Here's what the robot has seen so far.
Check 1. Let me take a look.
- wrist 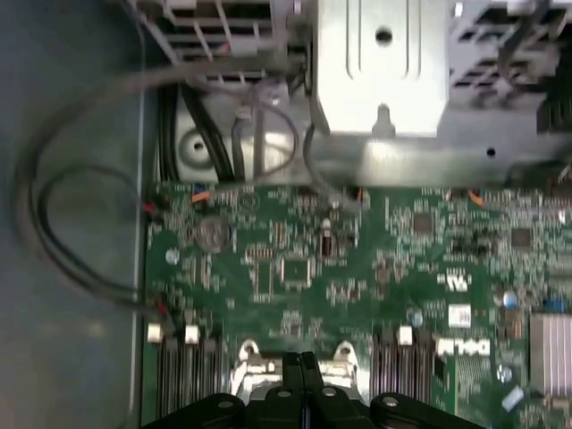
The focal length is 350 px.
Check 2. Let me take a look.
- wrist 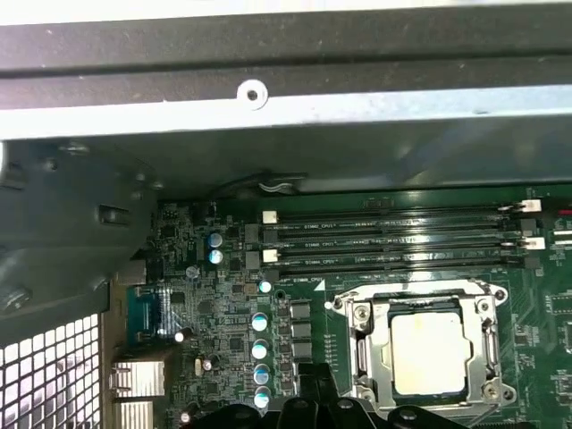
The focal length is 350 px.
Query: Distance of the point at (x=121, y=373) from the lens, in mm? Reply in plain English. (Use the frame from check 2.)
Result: The depth is 167 mm.
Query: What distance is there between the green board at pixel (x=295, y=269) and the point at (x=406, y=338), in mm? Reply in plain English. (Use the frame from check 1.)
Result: It's about 70 mm.
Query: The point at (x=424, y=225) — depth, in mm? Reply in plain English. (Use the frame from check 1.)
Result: Roughly 206 mm from the viewpoint.
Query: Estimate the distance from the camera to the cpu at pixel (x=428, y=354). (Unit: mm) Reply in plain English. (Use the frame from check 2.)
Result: Approximately 191 mm.
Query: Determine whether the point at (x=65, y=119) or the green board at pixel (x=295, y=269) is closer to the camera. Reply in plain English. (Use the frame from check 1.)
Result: The point at (x=65, y=119), it seems.
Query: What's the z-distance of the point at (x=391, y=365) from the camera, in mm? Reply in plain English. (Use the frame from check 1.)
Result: I'd estimate 200 mm.
